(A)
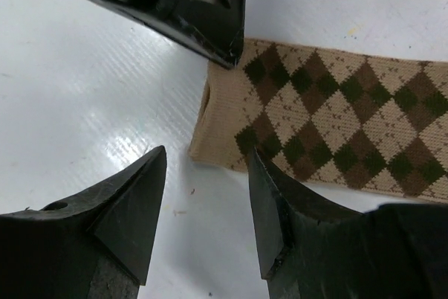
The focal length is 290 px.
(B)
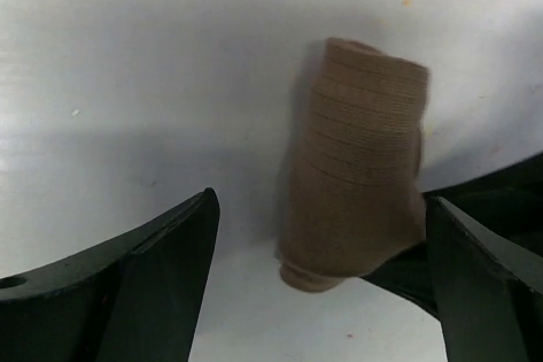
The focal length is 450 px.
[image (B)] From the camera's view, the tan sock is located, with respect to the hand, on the right.
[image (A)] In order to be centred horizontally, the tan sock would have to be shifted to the left.
